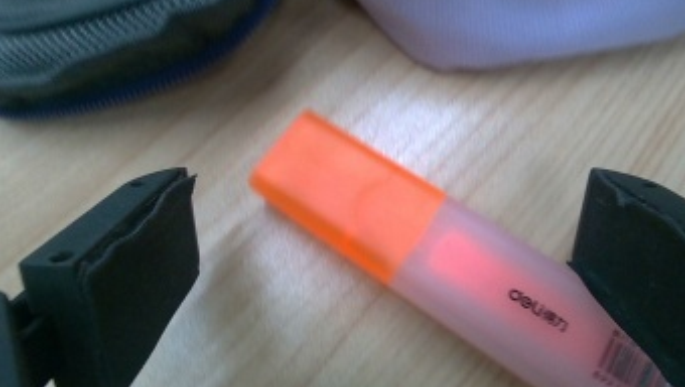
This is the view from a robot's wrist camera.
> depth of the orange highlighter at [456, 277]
Around 9.1 cm
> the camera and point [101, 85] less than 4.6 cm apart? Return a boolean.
False
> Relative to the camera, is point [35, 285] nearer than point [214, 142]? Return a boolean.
True
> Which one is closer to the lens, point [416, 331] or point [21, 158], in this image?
Point [416, 331]
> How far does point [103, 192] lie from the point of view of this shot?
Around 11.9 cm
